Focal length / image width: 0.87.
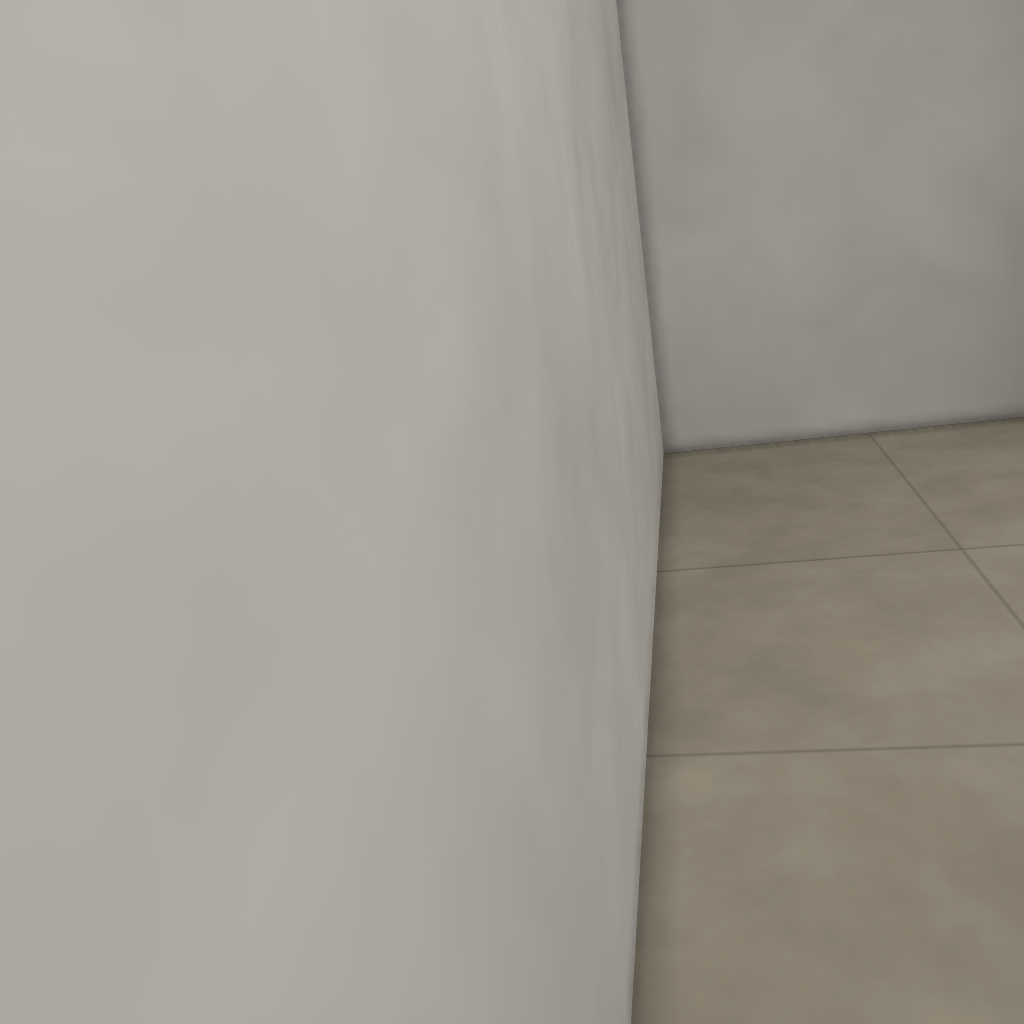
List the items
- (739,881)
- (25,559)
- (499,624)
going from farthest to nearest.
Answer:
(739,881), (499,624), (25,559)

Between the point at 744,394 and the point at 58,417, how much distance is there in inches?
92.55

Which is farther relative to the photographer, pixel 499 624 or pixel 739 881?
pixel 739 881

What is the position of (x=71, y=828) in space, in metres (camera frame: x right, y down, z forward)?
(-0.069, 0.050, 0.142)

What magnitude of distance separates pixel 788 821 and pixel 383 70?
88.8cm

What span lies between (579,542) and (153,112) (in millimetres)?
564

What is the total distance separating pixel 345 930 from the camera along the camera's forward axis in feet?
0.773

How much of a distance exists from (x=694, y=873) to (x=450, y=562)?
69.9cm

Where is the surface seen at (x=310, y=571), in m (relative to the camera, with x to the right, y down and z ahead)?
(-0.052, 0.015, 0.234)

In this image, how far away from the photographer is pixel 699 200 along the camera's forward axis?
2241mm

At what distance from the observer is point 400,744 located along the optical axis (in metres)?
0.287

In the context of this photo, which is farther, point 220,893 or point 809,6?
point 809,6

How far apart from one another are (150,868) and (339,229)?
7.45 inches

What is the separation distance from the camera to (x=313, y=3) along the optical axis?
271 mm

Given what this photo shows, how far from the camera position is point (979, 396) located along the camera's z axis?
2278mm

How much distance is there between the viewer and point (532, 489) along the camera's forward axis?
1.790 feet

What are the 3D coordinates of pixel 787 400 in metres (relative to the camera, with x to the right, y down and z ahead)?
(0.721, -0.292, 2.362)

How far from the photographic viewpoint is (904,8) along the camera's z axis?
6.681 ft

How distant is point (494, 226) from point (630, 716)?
2.075 ft

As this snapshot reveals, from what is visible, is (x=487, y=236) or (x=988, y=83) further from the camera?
(x=988, y=83)

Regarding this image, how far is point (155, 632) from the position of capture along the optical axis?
0.167 m

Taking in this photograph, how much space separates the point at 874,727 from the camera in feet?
3.674

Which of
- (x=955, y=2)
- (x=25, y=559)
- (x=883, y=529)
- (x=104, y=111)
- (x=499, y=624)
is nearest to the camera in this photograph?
(x=25, y=559)
